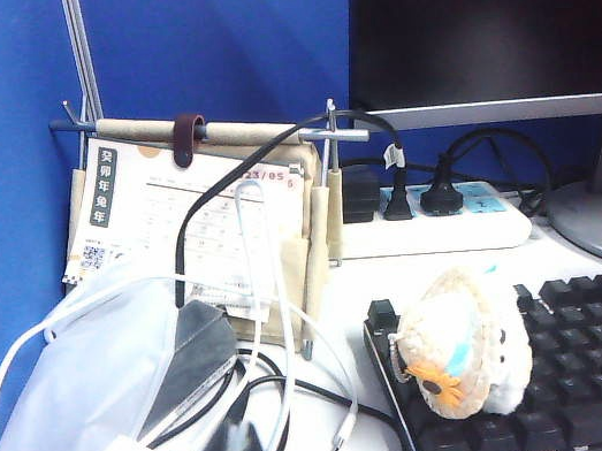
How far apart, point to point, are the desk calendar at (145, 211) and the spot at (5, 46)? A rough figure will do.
My estimate is 14 centimeters.
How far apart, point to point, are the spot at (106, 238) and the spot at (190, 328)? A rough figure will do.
My estimate is 12 centimeters.
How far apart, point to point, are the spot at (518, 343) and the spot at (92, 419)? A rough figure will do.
My estimate is 22 centimeters.
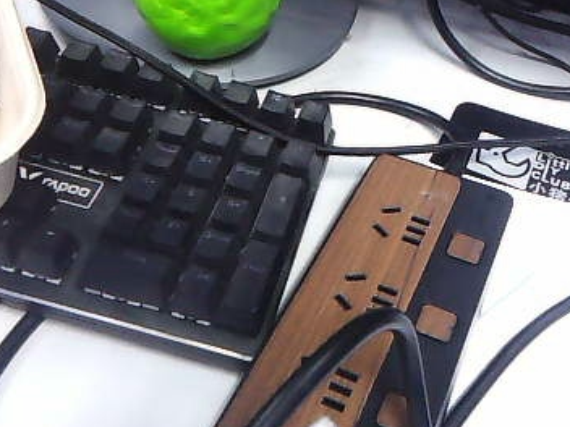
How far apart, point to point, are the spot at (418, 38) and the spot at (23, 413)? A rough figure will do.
My estimate is 32 centimeters.
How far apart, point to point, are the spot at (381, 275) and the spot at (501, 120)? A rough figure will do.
My estimate is 17 centimeters.
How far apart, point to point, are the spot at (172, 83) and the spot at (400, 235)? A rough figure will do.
My estimate is 13 centimeters.
